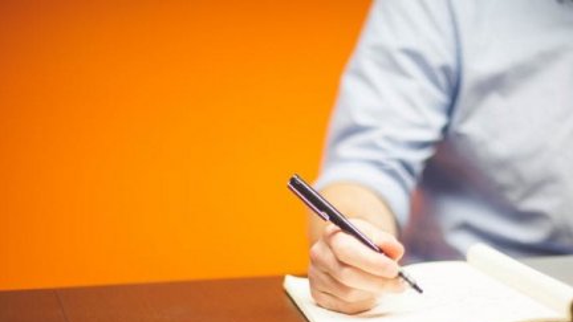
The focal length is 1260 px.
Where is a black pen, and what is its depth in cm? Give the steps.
Location: (337, 219)
Edges: (289, 179), (421, 289)
Size in the image = √((421 - 289)² + (289 - 179)²) = 172 px
Real size ≈ 12.6 cm
Depth = focal length · real size / size in the image = 1260 · 12.6 / 172 = 92.3 cm
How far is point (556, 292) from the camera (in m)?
0.878
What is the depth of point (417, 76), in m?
1.299
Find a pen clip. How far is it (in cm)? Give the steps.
Location: (309, 203)
Edges: (288, 184), (328, 220)
Size in the image = √((328 - 288)² + (220 - 184)²) = 54 px
Real size ≈ 4.0 cm
Depth = focal length · real size / size in the image = 1260 · 4.0 / 54 = 93.3 cm
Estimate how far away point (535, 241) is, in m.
1.318
